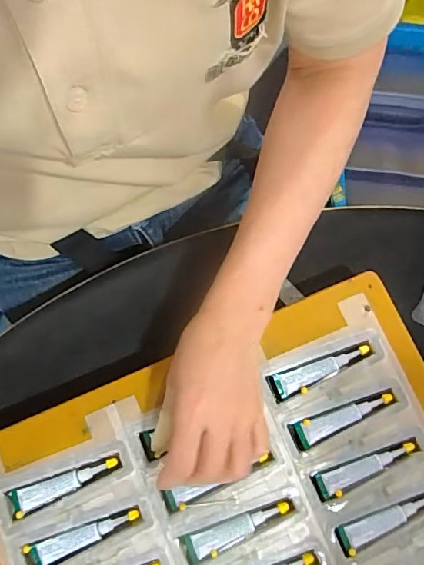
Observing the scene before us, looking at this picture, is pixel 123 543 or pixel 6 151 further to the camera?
pixel 123 543

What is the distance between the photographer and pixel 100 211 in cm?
37.2

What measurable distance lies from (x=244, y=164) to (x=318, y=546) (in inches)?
14.45

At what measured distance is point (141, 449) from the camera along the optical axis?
1.189ft

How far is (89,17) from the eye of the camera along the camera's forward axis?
0.614 feet

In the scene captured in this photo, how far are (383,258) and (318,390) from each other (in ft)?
0.522

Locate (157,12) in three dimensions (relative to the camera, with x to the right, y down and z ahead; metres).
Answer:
(-0.024, -0.116, 0.197)

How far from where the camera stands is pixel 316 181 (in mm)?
338

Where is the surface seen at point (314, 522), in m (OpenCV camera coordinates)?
(0.079, 0.187, 0.358)

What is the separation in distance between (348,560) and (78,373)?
0.264 meters

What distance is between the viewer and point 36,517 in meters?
0.347

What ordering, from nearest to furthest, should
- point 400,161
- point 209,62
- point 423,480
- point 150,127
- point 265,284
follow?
point 209,62, point 150,127, point 265,284, point 423,480, point 400,161

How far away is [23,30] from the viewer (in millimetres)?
179

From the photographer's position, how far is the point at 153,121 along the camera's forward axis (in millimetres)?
255

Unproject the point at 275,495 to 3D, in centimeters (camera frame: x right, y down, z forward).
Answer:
(5.0, 16.9, 36.4)

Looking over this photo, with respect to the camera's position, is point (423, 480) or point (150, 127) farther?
point (423, 480)

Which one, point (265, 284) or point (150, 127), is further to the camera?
point (265, 284)

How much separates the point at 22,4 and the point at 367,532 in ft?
1.345

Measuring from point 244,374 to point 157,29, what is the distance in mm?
222

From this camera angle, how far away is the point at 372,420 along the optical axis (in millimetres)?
381

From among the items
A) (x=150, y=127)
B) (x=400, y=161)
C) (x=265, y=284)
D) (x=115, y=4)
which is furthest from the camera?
(x=400, y=161)

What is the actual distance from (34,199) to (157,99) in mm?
133

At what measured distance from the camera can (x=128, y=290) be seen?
420 millimetres
